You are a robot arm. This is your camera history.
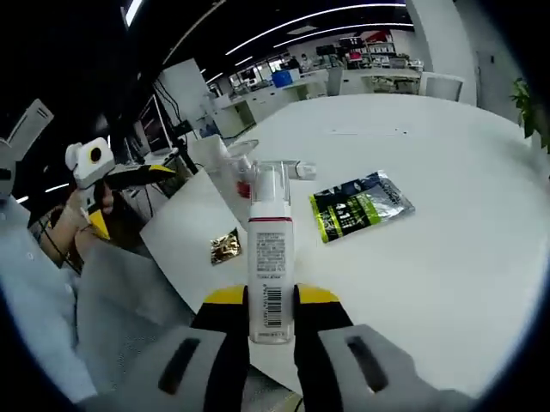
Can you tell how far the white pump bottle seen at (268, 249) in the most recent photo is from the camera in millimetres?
103

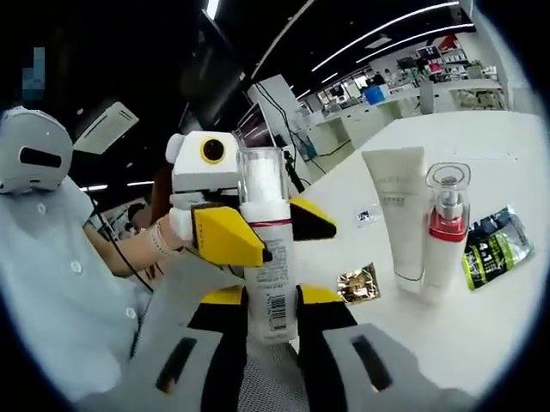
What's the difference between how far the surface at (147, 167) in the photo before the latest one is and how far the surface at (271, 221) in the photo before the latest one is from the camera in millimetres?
131

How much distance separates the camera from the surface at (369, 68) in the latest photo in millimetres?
3548

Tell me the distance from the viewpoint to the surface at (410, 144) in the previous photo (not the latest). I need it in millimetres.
333

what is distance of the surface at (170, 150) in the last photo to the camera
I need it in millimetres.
175

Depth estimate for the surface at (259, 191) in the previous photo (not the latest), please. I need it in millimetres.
116

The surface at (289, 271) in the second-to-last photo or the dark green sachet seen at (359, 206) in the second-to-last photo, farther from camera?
dark green sachet seen at (359, 206) in the second-to-last photo

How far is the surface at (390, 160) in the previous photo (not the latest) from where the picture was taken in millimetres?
320

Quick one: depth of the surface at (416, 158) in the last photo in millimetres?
97

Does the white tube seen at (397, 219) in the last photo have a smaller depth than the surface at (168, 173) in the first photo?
yes

